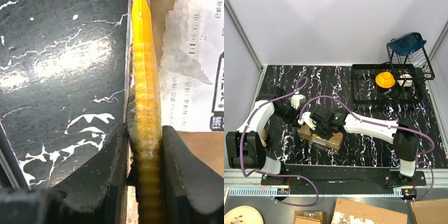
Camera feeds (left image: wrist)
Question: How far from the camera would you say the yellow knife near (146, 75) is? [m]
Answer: 0.125

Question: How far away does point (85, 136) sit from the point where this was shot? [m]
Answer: 0.268

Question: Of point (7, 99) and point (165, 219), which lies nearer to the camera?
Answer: point (165, 219)

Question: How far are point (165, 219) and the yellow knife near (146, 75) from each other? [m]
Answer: 0.051

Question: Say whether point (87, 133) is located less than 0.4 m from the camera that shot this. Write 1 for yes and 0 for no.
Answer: 1

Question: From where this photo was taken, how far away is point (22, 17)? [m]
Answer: 0.236

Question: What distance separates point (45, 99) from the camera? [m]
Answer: 0.258

